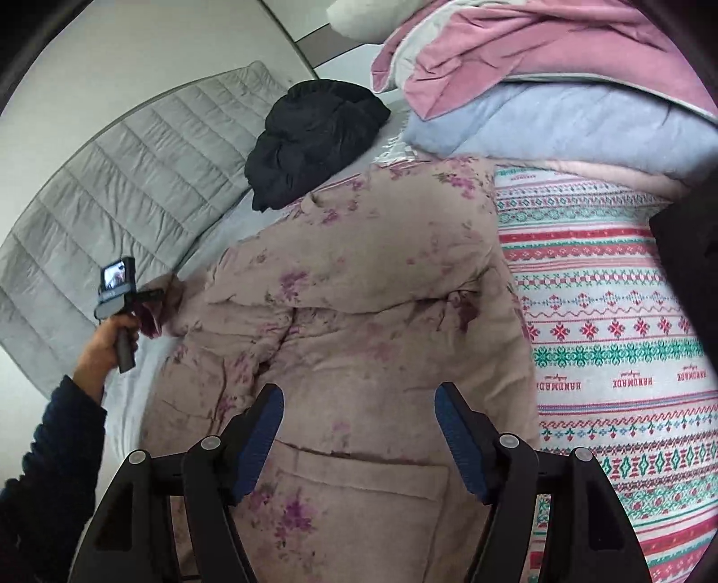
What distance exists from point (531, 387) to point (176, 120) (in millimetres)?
1252

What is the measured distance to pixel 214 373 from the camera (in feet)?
1.038

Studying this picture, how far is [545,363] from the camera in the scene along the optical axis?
18.1cm

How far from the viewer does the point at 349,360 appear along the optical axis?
21.9cm

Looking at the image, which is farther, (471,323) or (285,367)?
(285,367)

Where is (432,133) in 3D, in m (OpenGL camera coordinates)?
(0.117, 0.286, -0.366)

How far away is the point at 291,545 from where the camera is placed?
0.149 metres

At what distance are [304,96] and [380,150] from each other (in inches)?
10.58

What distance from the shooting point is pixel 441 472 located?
142 mm

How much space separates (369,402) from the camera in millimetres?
193

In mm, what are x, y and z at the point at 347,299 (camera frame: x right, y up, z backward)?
(-12, 13, -267)

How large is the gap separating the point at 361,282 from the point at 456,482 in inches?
7.41

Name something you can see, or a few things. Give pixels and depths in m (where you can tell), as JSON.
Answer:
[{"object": "patch pocket", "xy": [359, 489], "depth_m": 0.161}, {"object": "crumpled black garment", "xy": [310, 139], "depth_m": 0.577}, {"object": "patterned red-green blanket", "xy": [605, 337]}]

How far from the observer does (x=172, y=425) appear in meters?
0.298

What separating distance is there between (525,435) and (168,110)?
1.308 m

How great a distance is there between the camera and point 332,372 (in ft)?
0.718

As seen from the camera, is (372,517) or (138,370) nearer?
(372,517)

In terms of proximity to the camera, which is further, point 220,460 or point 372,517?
point 372,517
